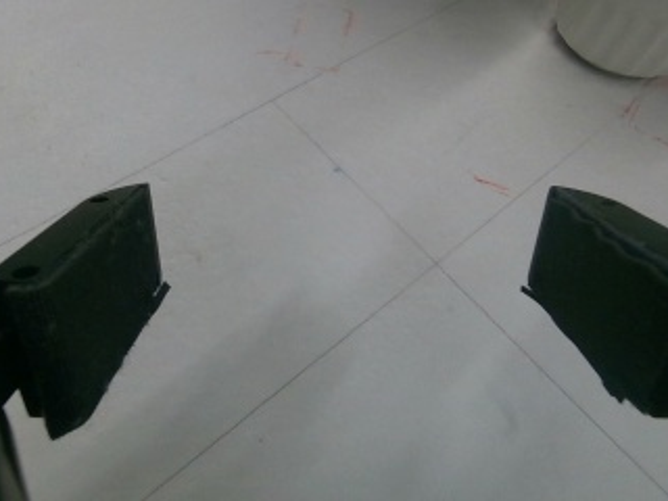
How much extra distance from the camera does the spot at pixel (355, 170) have compared with the spot at pixel (107, 301)? Use a full sentence.
=> The depth gap between the spot at pixel (107, 301) and the farther spot at pixel (355, 170) is 0.092 meters.
What's the z-distance of the spot at pixel (648, 330) from the camera? Use a full sentence.
=> The spot at pixel (648, 330) lies at roughly 0.069 meters from the camera.
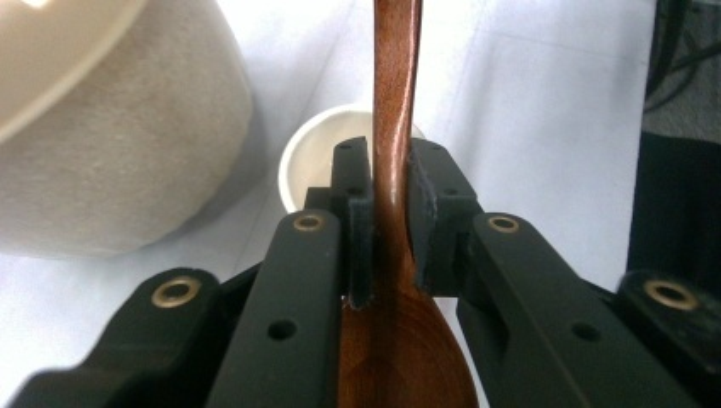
What's the z-distance of the spot at pixel (63, 281) from the camera? Use a full sentence.
=> The spot at pixel (63, 281) lies at roughly 0.221 meters from the camera.
